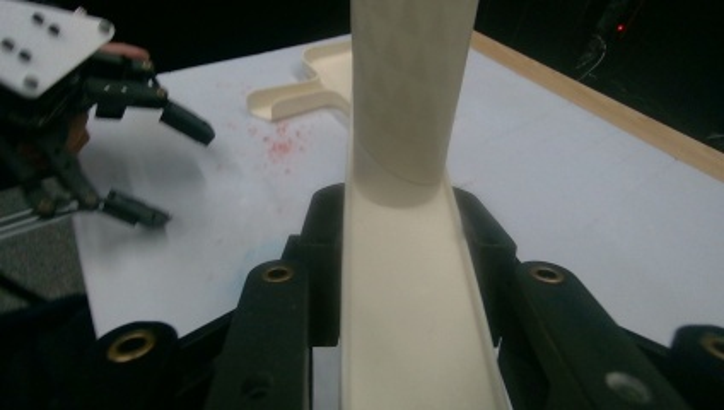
Compute the depth of the cream brush block near (410, 299) in camera coordinates. In centimetres, please. Leave out the unit.
7.6
For my depth test, please say which of the handle near (410, 84) and the spot at (178, 250) is the farther object.
spot at (178, 250)
Report the depth difference of the spot at (62, 161) with respect to the spot at (414, 70). In centimetres, please. Leave out the unit.
14.9
Depth estimate for the spot at (362, 357), please. In centimetres, please. Leave out the unit.
6.8
Identify the one closer to the camera: the spot at (420, 272) or the spot at (111, 142).
spot at (420, 272)
Quick one: depth of the spot at (248, 127)? In centimetres, please. Leave out the unit.
35.5
Any idea how far the handle near (410, 84) is from the cream brush block near (410, 299)? In centimetres, please. Leave out the unit.
4.4
